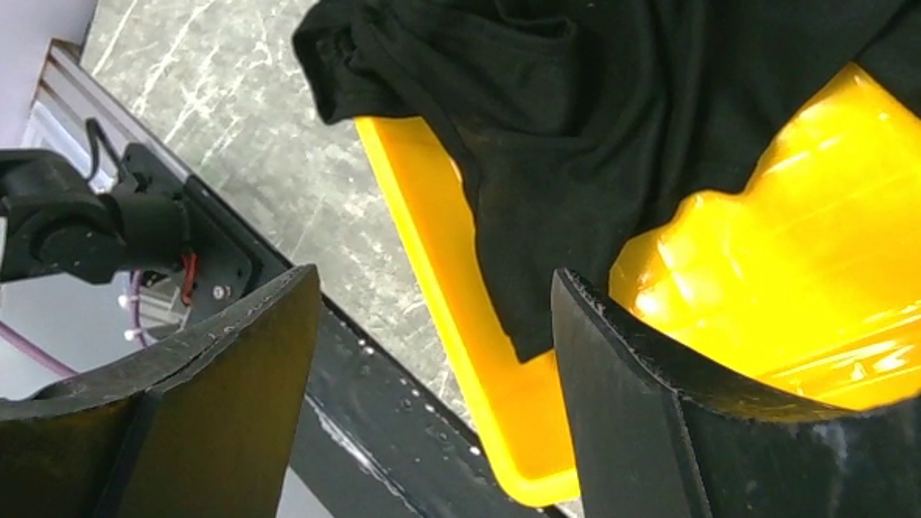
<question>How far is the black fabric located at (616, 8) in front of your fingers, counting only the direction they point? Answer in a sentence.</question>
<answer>That'd be 6.4 inches.</answer>
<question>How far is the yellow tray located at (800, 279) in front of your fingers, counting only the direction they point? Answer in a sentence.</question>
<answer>That'd be 2.8 inches.</answer>
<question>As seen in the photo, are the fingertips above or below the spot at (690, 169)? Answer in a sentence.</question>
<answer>The fingertips appear below the spot at (690, 169) in the photo.</answer>
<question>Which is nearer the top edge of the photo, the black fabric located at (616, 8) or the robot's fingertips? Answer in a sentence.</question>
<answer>The black fabric located at (616, 8) is closer to the top edge than the robot's fingertips.</answer>
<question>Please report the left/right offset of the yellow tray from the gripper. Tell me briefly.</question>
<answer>6.4 inches right or so.</answer>
